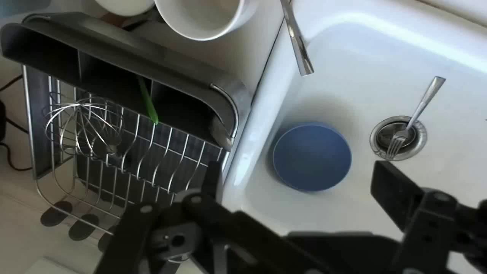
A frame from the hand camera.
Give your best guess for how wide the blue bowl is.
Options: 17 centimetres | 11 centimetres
17 centimetres
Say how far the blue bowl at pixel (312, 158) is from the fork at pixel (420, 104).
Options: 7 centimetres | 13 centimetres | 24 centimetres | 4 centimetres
24 centimetres
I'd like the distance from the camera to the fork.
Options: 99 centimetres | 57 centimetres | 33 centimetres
57 centimetres
